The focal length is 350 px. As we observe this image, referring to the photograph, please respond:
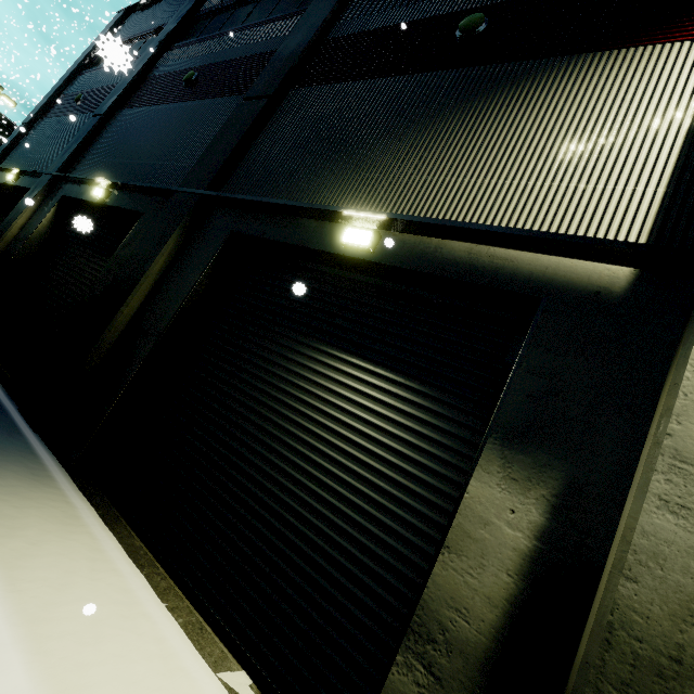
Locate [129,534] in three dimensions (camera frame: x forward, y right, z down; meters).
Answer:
(4.52, -2.83, 2.44)

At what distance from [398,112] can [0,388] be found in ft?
28.2

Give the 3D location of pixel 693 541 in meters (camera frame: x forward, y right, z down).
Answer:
(2.16, 2.16, 1.21)

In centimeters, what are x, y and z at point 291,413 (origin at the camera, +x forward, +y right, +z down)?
(438, -71, 84)

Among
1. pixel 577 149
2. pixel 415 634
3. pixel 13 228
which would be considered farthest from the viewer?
pixel 13 228

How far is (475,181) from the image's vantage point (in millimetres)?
4270

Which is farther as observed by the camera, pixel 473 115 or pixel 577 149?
pixel 473 115

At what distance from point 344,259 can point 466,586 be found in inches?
150

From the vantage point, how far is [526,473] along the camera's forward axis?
2840mm

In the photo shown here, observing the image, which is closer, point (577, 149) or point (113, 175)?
point (577, 149)

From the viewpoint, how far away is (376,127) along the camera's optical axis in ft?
18.0

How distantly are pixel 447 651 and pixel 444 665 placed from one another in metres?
0.09

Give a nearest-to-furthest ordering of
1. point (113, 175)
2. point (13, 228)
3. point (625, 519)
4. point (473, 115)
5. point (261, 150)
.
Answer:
1. point (625, 519)
2. point (473, 115)
3. point (261, 150)
4. point (113, 175)
5. point (13, 228)

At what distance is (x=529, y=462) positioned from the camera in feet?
9.39

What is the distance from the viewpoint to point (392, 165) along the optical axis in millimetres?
4996

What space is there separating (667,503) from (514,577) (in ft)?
3.76

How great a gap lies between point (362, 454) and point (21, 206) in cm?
1346

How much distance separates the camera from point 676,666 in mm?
1995

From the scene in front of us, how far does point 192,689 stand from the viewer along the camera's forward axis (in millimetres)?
2773

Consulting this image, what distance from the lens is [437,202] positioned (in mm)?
4379

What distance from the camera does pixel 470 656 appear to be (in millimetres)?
2525

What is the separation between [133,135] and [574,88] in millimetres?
10823

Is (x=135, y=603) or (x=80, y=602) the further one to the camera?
(x=135, y=603)
